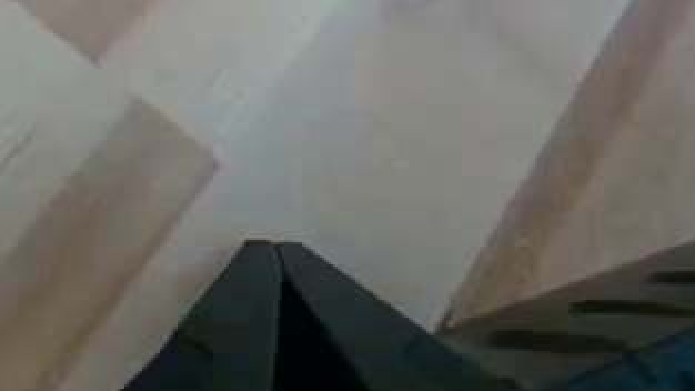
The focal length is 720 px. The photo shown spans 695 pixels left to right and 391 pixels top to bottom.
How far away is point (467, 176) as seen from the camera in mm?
111

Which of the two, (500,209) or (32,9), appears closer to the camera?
(32,9)

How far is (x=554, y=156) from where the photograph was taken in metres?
0.12

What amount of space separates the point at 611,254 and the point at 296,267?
0.05 metres

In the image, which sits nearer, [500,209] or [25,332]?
[25,332]

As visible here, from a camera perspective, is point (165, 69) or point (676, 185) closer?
point (165, 69)

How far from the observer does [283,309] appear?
0.09 meters

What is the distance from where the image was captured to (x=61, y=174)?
0.09 meters

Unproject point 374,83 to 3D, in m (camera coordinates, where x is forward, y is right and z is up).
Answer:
(0.107, 0.004, 0.016)

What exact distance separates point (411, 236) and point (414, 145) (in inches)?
0.52

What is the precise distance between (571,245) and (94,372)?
7.3cm

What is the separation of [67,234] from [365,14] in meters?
0.05

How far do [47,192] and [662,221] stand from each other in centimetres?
9.3

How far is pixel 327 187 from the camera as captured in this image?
104 millimetres

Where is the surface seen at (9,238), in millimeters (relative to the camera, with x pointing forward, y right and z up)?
(91, -45, -6)

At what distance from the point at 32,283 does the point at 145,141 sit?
0.081 ft

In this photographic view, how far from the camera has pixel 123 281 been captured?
0.09m

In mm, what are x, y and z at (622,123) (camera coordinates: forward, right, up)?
(120, 42, 11)

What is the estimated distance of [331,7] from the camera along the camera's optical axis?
10.5cm

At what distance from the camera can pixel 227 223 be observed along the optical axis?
0.10m

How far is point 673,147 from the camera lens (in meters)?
0.12
